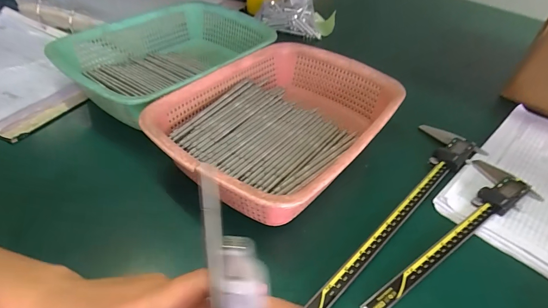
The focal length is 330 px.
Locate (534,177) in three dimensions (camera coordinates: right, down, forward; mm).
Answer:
(335, 31, 417)

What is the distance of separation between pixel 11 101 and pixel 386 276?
509mm

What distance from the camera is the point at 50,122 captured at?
17.21 inches

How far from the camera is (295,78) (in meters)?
0.530

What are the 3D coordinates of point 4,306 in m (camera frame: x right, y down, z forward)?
(-0.164, 0.093, 0.200)

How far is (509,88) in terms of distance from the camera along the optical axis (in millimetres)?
551

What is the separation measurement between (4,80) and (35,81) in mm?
37

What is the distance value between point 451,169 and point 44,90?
0.560 metres

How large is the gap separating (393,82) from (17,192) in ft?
1.559

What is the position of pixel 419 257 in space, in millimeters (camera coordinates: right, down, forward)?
(147, 104, 325)

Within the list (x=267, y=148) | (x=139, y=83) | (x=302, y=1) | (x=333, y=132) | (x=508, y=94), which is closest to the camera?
(x=267, y=148)

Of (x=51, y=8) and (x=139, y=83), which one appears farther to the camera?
(x=51, y=8)

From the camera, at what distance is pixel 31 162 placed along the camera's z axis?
1.308 feet

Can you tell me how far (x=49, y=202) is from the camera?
36.7 centimetres

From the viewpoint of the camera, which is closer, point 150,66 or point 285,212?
point 285,212

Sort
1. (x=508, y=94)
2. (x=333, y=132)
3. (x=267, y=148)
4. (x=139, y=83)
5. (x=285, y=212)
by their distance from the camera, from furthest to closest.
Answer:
1. (x=508, y=94)
2. (x=139, y=83)
3. (x=333, y=132)
4. (x=267, y=148)
5. (x=285, y=212)

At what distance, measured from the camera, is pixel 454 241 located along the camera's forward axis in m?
0.340

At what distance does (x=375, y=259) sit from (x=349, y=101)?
256 mm

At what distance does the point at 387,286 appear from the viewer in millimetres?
301

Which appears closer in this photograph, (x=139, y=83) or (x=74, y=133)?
(x=74, y=133)

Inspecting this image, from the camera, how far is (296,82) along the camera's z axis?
1.754 ft

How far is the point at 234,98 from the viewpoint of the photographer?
0.432 m

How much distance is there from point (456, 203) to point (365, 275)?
157 mm
